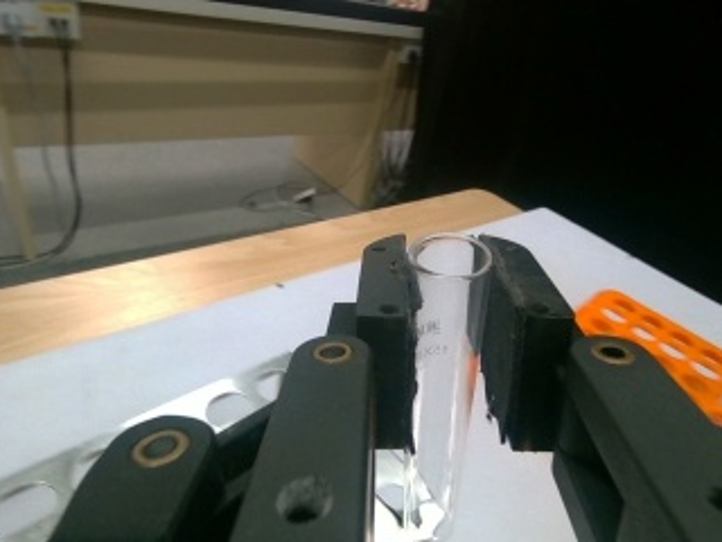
### From the spot at pixel 452,118, how far is the spot at pixel 540,170 in feet?
about 1.0 feet

### Please compute the straight-line distance between the spot at pixel 253,25 and the spot at pixel 400,37. (in feet)
about 1.7 feet

### What's the range from the camera to the spot at pixel 400,37 in feet?
about 5.6 feet

### Could you work out the distance between the spot at pixel 538,326 and the spot at pixel 590,226 in feet?
about 4.3 feet

### closer one? the spot at pixel 540,170 / the spot at pixel 434,351
the spot at pixel 434,351

### Tell me the depth offset from the spot at pixel 590,226 to the spot at pixel 253,25. (in feet)
about 0.7 feet

### Seen from the camera, which is farther off, the spot at pixel 538,326 or the spot at pixel 452,118?
the spot at pixel 452,118

